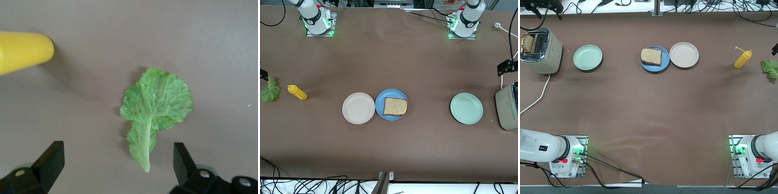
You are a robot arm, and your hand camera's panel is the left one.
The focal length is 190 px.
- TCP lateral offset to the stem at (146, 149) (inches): 1.4 to the right
